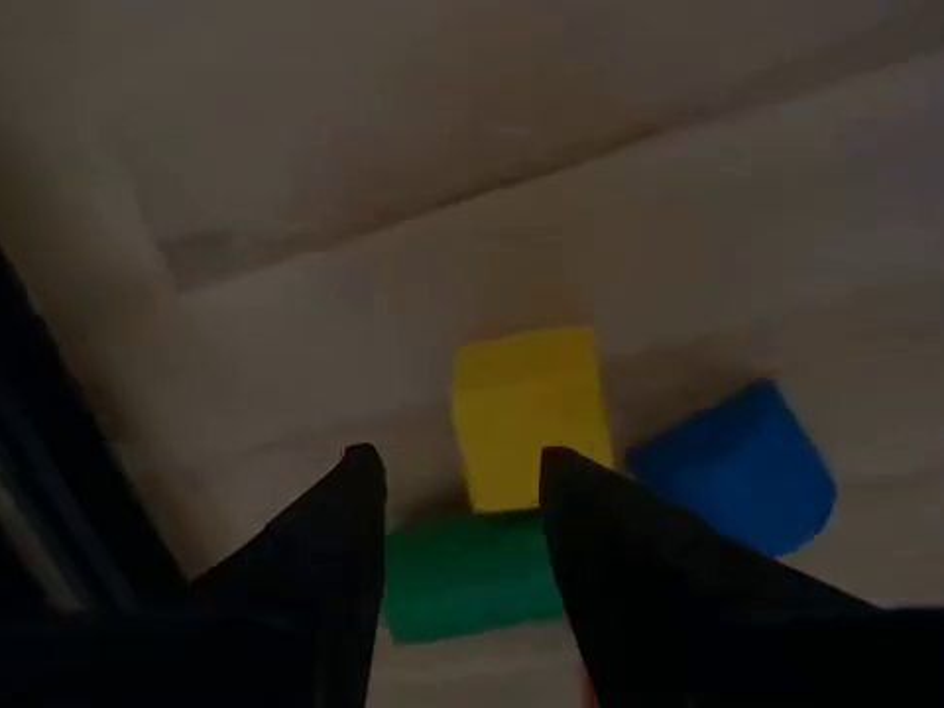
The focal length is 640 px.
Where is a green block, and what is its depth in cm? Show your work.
Location: (463, 571)
Edges: (456, 514), (476, 632)
Size in pixels = √((476 - 456)² + (632 - 514)²) = 120 px
Actual size ≈ 2.8 cm
Depth = focal length · actual size / size in pixels = 640 · 2.8 / 120 = 14.9 cm
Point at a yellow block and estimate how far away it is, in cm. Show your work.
Location: (526, 410)
Edges: (455, 433), (606, 406)
Size in pixels = √((606 - 455)² + (433 - 406)²) = 153 px
Actual size ≈ 3.1 cm
Depth = focal length · actual size / size in pixels = 640 · 3.1 / 153 = 13.0 cm
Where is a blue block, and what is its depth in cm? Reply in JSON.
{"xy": [732, 463], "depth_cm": 13.3}
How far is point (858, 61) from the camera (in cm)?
12.3
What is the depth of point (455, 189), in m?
0.144
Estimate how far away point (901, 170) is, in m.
0.129
